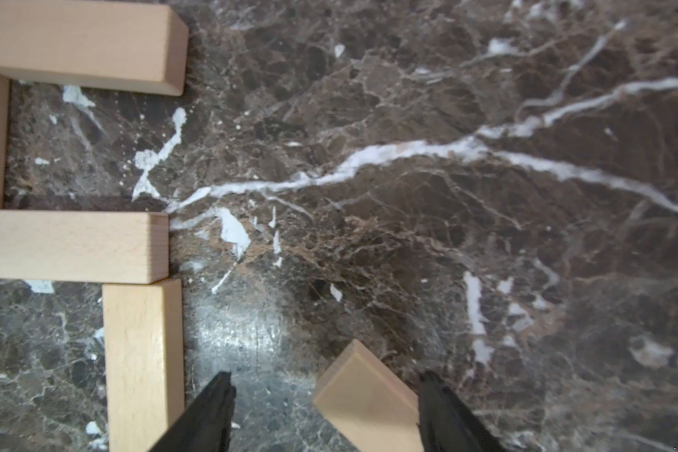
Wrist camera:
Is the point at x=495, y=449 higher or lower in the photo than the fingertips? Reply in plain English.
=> The point at x=495, y=449 is lower in the photo.
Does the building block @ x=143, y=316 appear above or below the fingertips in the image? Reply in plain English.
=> The building block @ x=143, y=316 appears above the fingertips in the image.
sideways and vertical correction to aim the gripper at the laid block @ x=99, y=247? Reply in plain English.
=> Aiming the tool tip at the laid block @ x=99, y=247 without moving forward requires 10.0 cm left and 2.7 cm up.
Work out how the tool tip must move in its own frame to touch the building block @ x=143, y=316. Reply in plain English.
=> The hand-frame displacement from the fingertips to the building block @ x=143, y=316 is 8.0 cm left, 0.1 cm up and 3.0 cm forward.
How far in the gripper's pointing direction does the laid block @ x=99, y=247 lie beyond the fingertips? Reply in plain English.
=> The gripper's remaining advance to be level with the laid block @ x=99, y=247 is 4.3 cm.
